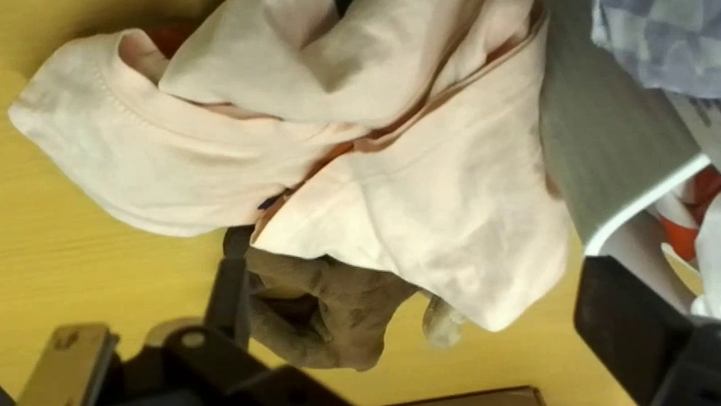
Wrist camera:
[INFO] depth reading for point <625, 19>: 192mm
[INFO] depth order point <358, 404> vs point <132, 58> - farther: point <358, 404>
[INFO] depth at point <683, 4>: 174mm
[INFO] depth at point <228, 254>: 380mm
